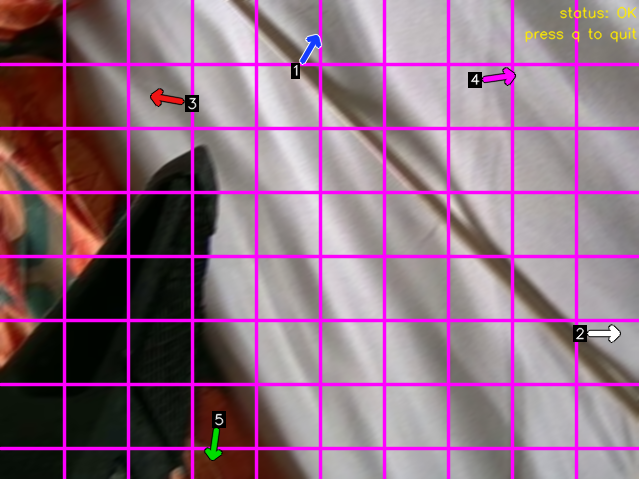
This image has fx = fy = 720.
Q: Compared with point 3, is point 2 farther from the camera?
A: no
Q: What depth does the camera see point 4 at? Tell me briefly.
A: Along the camera's viewing axis, point 4 is 157 mm out.
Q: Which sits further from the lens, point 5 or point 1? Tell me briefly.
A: Measured from the camera, the farther of point 1 and point 5 is point 5.
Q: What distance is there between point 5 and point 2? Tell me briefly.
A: Point 2 lies at a distance from point 5 of about 211 mm.
